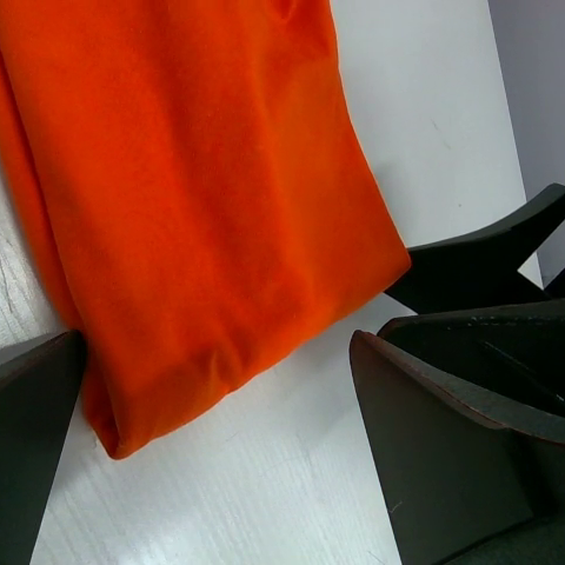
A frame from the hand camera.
Q1. Find the distance between the orange cloth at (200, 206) and the camera.
A: 0.171 meters
B: 0.525 meters
C: 0.300 meters
D: 0.920 meters
A1. A

